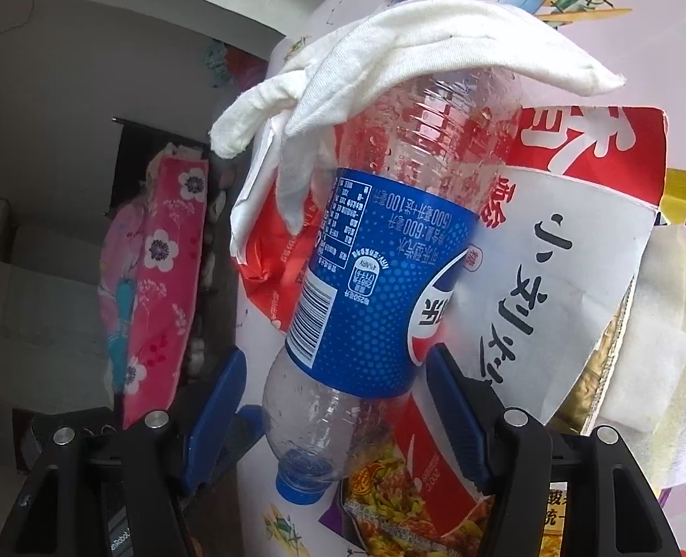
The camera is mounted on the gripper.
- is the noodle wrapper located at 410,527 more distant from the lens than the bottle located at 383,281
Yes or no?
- Yes
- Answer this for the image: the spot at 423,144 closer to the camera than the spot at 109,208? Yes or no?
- Yes
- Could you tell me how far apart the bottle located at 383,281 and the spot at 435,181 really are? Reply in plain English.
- Approximately 3.7 cm.
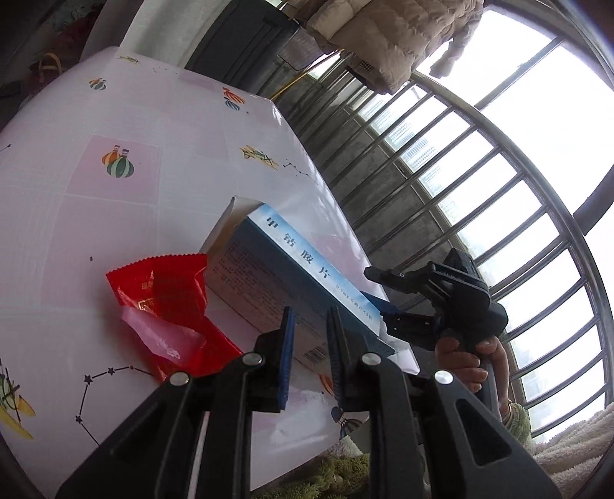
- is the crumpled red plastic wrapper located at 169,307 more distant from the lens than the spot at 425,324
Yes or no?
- No
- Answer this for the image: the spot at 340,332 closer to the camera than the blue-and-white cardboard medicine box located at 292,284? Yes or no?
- Yes
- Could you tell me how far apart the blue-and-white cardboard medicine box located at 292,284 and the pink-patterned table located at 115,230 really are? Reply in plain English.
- Approximately 14.5 cm.
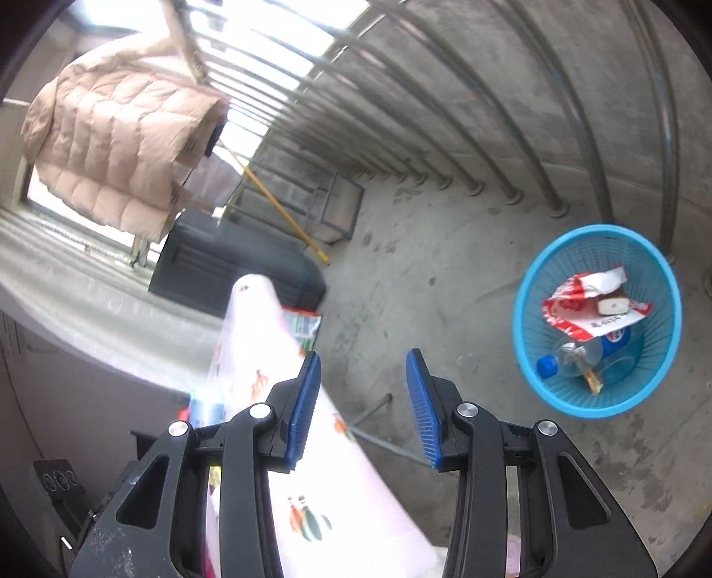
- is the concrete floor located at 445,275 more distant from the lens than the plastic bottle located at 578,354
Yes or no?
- Yes
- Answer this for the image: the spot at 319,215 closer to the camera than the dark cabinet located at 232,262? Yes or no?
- No
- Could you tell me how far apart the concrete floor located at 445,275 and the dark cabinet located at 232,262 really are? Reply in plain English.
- Approximately 83.4 cm.
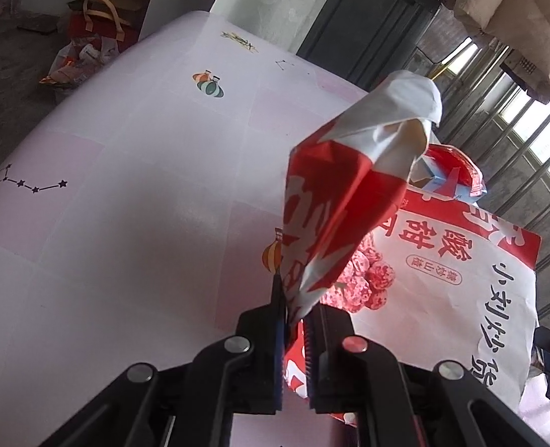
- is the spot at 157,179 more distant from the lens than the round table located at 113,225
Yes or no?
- Yes
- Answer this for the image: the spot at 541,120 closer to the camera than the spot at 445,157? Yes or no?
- No
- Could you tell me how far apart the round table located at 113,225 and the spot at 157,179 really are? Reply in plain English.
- Approximately 4.9 cm.
